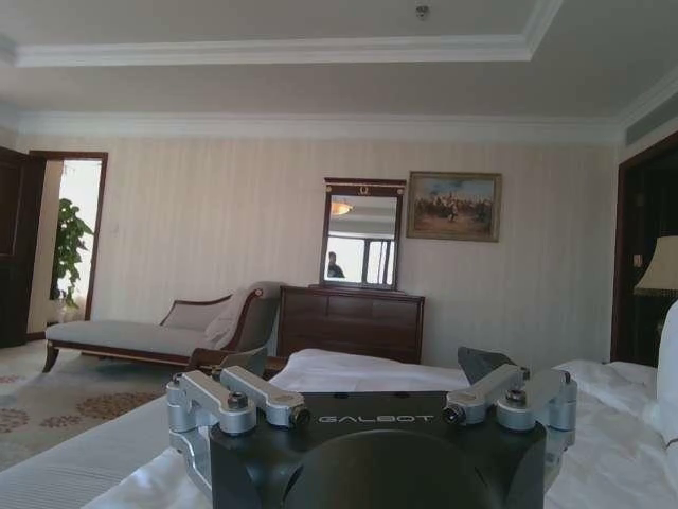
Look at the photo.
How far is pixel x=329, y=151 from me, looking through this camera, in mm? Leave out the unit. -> 3937
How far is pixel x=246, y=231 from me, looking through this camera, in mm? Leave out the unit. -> 4014
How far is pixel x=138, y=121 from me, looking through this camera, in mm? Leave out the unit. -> 4247
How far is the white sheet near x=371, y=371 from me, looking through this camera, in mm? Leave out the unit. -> 1498
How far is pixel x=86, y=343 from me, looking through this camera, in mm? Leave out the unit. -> 3411
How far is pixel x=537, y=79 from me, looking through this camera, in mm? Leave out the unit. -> 2991
